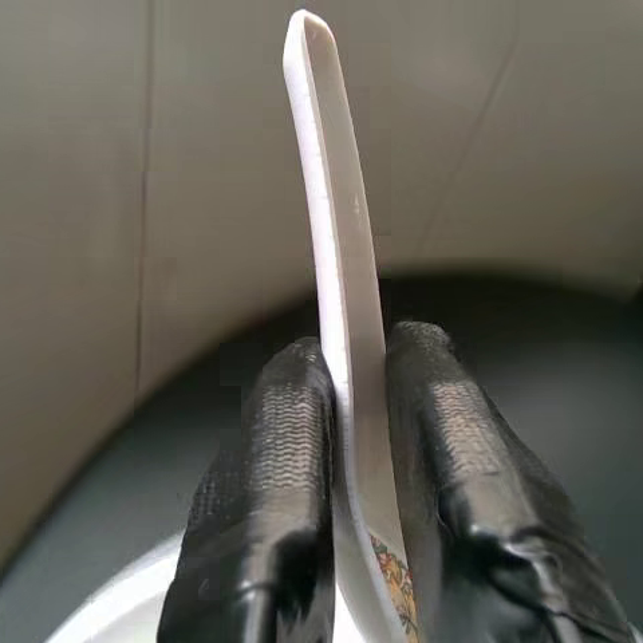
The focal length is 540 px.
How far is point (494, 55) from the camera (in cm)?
28.9
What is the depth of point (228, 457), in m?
0.07
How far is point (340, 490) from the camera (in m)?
0.08
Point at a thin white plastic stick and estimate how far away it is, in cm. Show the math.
Position in the image: (348, 295)
Edges: (320, 329), (380, 323)
Span in the image = √((380 − 320)² + (329 − 323)²) = 60 px
Physical span ≈ 1.0 cm
Distance = focal length × physical span / span in the image = 540 × 1.0 / 60 = 9.0 cm
